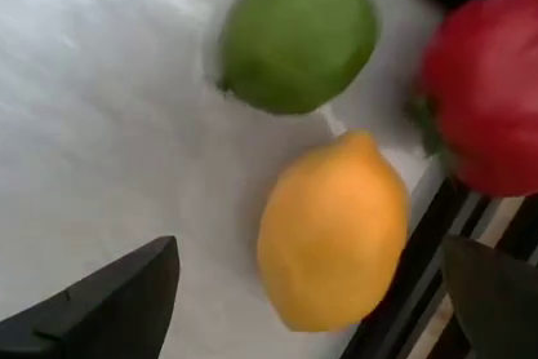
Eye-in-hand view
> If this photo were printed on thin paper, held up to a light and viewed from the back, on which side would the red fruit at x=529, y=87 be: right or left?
left
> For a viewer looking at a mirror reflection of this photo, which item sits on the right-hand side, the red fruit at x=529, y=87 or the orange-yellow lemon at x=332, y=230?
the orange-yellow lemon
